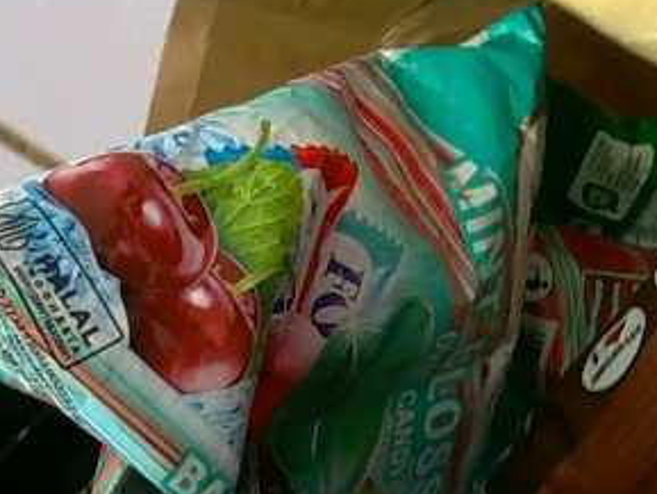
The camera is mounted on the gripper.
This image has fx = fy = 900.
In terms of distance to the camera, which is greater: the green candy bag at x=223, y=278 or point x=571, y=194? point x=571, y=194
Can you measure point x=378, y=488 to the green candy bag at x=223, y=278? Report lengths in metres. 0.05
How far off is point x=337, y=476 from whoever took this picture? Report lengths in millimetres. 135
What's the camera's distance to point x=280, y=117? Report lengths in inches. 5
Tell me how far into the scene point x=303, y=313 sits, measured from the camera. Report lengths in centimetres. 12
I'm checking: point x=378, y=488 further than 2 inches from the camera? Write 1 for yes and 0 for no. 1
